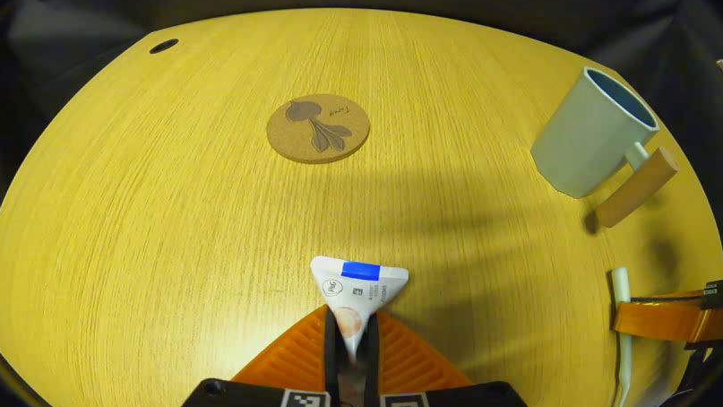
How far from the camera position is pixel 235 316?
14.2 cm

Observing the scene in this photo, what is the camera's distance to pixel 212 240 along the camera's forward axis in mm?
167

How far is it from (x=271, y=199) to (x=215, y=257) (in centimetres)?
5.7

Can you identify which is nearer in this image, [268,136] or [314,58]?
[268,136]

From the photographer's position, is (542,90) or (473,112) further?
(542,90)

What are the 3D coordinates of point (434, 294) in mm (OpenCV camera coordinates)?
(43, 60, 156)

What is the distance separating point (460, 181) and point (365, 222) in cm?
8.0

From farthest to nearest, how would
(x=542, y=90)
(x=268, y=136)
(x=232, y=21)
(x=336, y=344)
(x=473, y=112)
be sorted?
(x=232, y=21)
(x=542, y=90)
(x=473, y=112)
(x=268, y=136)
(x=336, y=344)

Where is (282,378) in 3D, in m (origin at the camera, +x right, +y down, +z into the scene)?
(-0.027, 0.069, 0.079)

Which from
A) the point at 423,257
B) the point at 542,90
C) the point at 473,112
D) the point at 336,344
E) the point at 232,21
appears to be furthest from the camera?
the point at 232,21

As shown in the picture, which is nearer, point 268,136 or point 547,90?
point 268,136

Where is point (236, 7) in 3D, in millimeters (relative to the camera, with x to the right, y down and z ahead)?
(-226, -406, 370)

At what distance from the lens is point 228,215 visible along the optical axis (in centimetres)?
17.7

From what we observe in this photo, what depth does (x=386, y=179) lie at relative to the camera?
0.650ft

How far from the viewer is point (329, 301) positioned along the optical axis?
13.3 cm

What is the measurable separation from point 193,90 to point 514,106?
1.137 feet

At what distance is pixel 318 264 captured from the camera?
5.75 inches

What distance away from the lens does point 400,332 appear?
119 mm

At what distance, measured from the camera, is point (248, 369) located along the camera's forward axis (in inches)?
3.24

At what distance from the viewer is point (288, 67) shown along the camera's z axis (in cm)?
27.4

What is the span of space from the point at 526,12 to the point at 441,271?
549mm

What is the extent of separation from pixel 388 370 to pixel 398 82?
27.2 centimetres

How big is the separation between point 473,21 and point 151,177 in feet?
1.847
